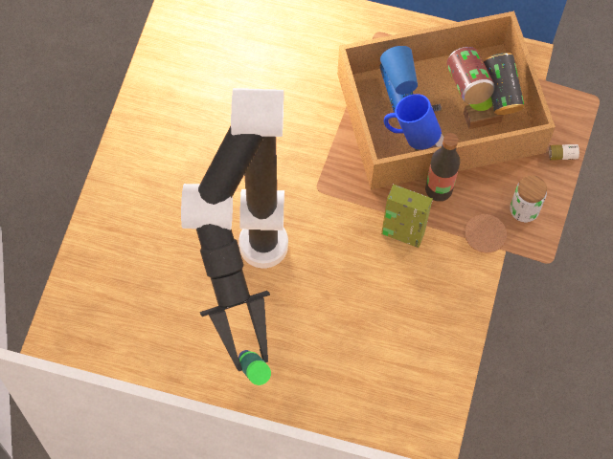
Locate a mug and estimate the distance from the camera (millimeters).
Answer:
(416, 121), 2852 millimeters

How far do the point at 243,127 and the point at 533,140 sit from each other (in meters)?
0.87

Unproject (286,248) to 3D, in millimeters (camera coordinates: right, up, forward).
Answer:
(-41, -39, 2853)

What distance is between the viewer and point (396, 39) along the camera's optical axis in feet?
9.73

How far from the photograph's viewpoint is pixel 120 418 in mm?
2757

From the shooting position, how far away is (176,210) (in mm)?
2917

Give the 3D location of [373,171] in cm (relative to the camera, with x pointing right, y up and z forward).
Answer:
(14.1, 12.3, 286.3)

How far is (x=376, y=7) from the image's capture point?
3137 millimetres

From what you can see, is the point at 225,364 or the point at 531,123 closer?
the point at 225,364

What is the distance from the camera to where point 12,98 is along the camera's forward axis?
3.96m

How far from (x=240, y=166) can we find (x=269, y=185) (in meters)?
0.21

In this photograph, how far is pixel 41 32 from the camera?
4054 mm

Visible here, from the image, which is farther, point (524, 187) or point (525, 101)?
point (525, 101)

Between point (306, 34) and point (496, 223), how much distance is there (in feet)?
2.06

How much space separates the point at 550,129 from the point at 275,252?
2.111 feet

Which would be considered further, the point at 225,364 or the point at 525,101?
the point at 525,101

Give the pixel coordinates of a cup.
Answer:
(400, 69)

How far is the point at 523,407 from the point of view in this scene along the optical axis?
359.9 centimetres

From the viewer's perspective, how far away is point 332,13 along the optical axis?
10.261ft
